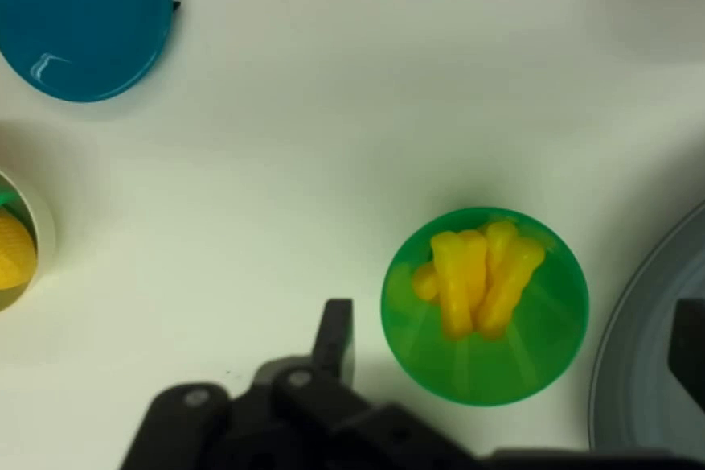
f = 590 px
The green cup — how wide is it in reality?
Answer:
Edge to edge, the green cup spans 80mm.
Between the bench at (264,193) and the plate at (78,23), what's the distance?
Answer:
The bench and the plate are 121mm apart.
